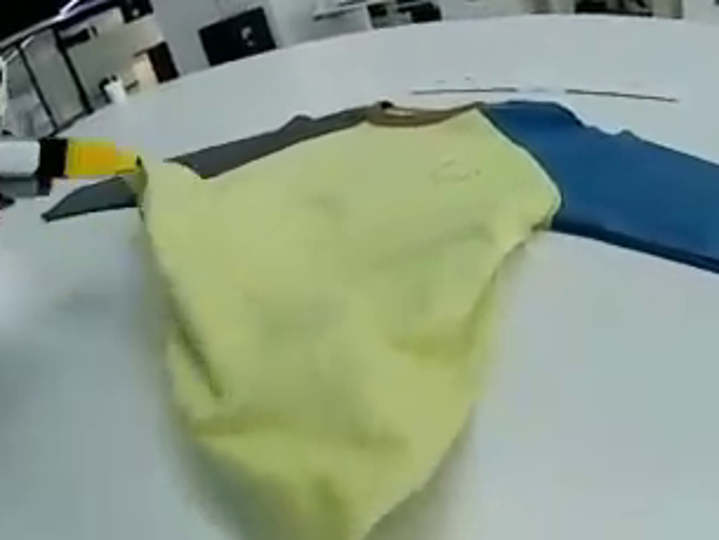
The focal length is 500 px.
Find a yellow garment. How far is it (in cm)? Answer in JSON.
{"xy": [328, 270], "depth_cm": 23.9}
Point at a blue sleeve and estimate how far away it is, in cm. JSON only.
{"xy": [637, 194], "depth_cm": 24.3}
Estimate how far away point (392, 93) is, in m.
0.531
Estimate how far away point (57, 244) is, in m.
0.479
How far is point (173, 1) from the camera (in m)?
2.598
